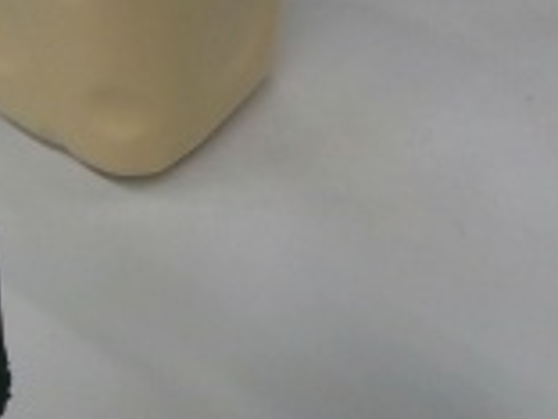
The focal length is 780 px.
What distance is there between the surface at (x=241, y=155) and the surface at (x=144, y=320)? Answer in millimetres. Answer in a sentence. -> It's about 68mm.
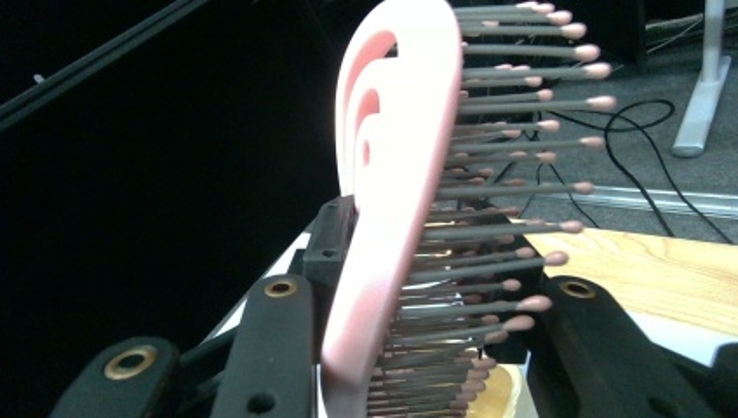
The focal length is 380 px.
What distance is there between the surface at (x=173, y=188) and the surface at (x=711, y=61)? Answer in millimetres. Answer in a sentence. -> It's about 1683mm.
